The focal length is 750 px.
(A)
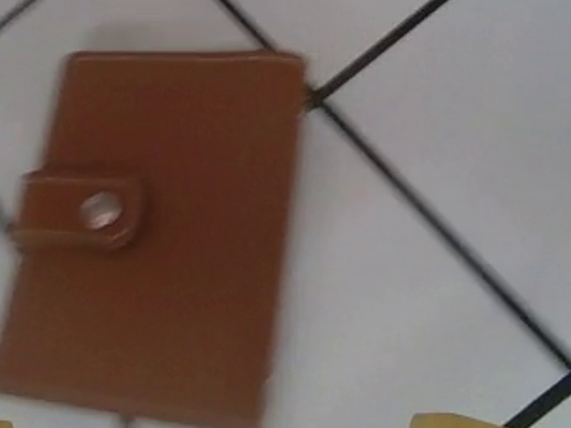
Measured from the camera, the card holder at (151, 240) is twenty centimetres away.
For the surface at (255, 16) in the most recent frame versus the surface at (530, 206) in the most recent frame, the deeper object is the surface at (255, 16) in the most recent frame.
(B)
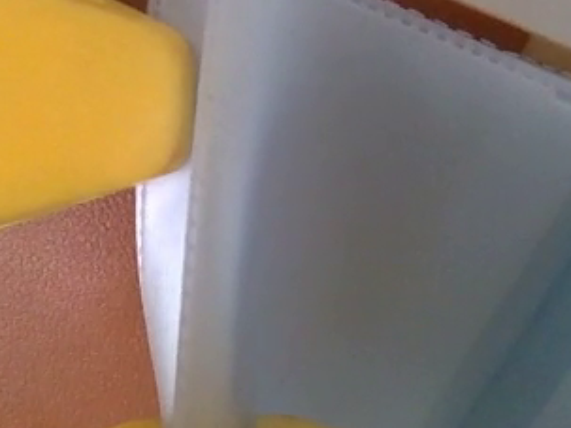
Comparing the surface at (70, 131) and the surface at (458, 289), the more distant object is the surface at (458, 289).
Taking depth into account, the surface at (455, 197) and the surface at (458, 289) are one centimetre apart.
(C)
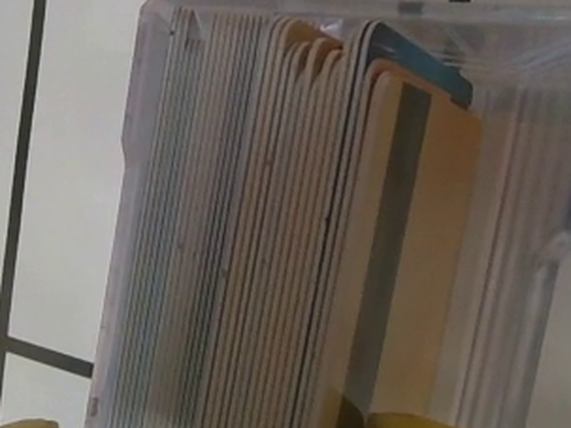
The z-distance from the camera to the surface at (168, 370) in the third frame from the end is nineteen centimetres.
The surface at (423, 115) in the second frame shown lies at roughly nine centimetres from the camera.
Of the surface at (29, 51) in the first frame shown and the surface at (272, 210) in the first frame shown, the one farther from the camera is the surface at (29, 51) in the first frame shown.
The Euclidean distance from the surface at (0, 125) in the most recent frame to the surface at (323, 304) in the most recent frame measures twelve centimetres.
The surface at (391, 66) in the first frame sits twenty-two centimetres from the camera.
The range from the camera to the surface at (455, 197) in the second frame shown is nine centimetres.
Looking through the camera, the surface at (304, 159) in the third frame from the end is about twenty-two centimetres away.
